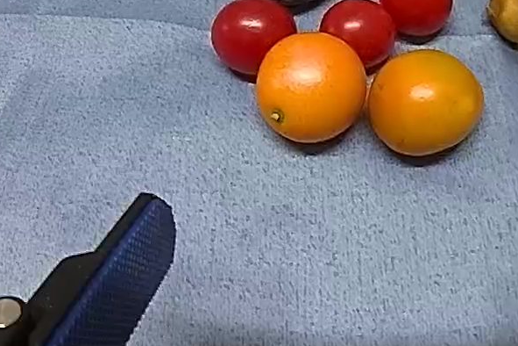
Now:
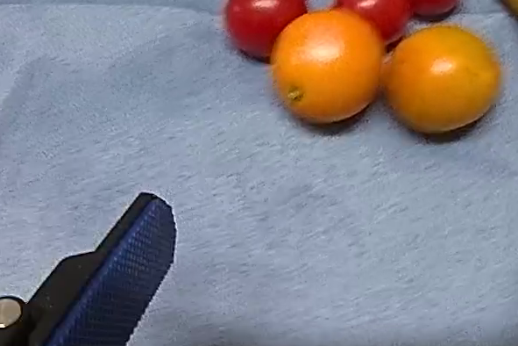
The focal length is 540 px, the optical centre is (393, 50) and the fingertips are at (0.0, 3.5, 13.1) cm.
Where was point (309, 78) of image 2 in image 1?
[291, 101]
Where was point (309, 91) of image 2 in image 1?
[291, 114]
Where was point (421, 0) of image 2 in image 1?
[407, 22]
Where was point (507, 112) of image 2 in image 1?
[490, 136]
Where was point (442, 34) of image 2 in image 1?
[425, 59]
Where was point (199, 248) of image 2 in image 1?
[183, 262]
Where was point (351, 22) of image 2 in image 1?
[334, 46]
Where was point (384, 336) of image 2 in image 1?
out of view
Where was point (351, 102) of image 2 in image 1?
[332, 124]
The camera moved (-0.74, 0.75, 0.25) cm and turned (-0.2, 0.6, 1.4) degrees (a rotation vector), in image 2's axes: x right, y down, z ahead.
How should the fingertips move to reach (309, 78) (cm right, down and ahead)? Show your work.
Same point in image 1: (291, 101)
Lens distortion: small
Without the rotation = (291, 101) rotated by (0.2, -0.6, -1.4) degrees = (286, 102)
Parallax in y = 102 - 78 = 24 px
Pixels from centre = 102 - 50 = 52 px
Depth = (focal length * move down - pixels from centre * move ahead) / parallax = (540 * 0.75 - 52 * 0.25) / 24 = (405 - 13) / 24 = 392 / 24 = 16.3 cm
Right of the camera = (x - centre x) * depth / focal length = (309 - 393) * 16.3 / 540 = -2.5 cm
Down from the camera = (y - centre y) * depth / focal length = (78 - 50) * 16.3 / 540 = 0.8 cm
Offset = (right, down, depth) - fingertips = (-2.5, 0.8, 16.3) - (0.0, 3.5, 13.1) = (-2.5, -2.7, 3.2) cm
Between the fingers? no
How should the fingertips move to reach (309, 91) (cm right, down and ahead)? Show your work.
Same point in image 1: (291, 114)
Lens distortion: small
Without the rotation = (291, 114) rotated by (0.2, -0.6, -1.4) degrees = (287, 115)
Parallax in y = 115 - 91 = 24 px
Pixels from centre = 115 - 50 = 65 px
Depth = (focal length * move down - pixels from centre * move ahead) / parallax = (540 * 0.75 - 65 * 0.25) / 24 = (405 - 16.25) / 24 = 388.75 / 24 = 16.2 cm
Right of the camera = (x - centre x) * depth / focal length = (309 - 393) * 16.2 / 540 = -2.5 cm
Down from the camera = (y - centre y) * depth / focal length = (91 - 50) * 16.2 / 540 = 1.2 cm
Offset = (right, down, depth) - fingertips = (-2.5, 1.2, 16.2) - (0.0, 3.5, 13.1) = (-2.5, -2.3, 3.1) cm
Between the fingers? no
